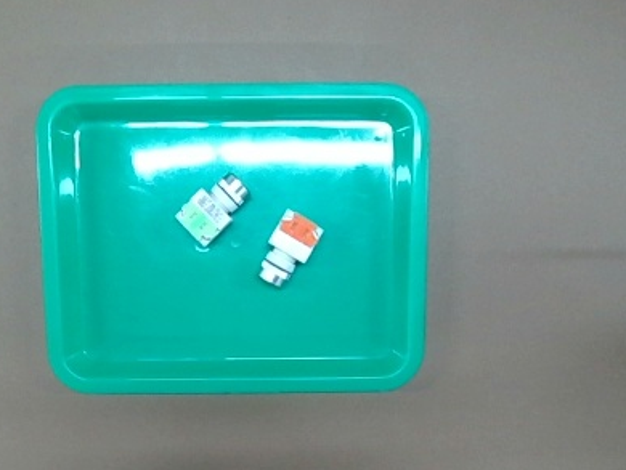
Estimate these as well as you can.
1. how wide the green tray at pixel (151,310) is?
330 mm.
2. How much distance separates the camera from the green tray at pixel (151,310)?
571 mm.
